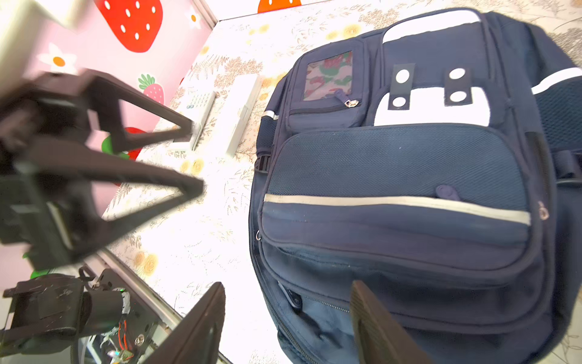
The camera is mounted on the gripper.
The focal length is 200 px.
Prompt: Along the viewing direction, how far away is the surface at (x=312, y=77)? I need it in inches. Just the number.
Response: 14

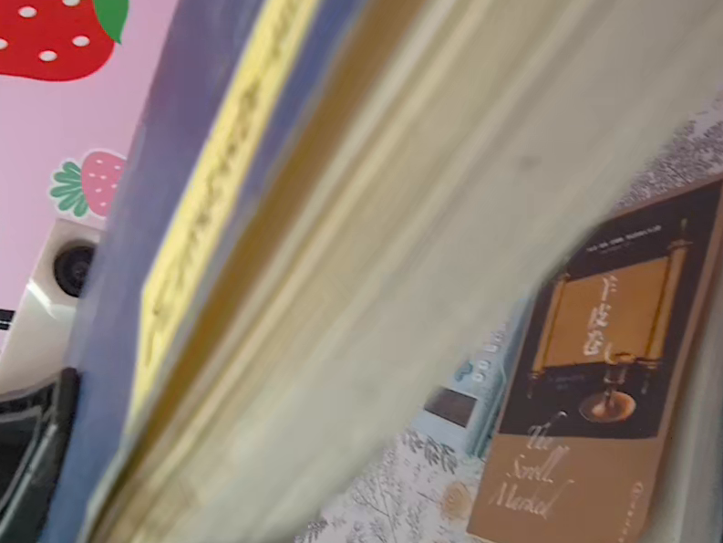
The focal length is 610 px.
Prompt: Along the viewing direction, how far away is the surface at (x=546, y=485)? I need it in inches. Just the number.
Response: 15

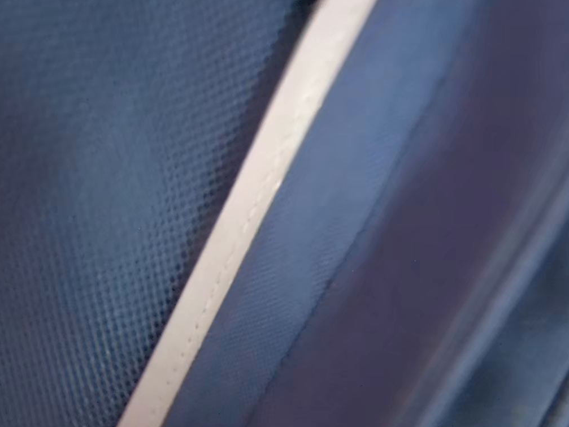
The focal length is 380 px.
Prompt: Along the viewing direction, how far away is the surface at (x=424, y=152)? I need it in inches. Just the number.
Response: 3

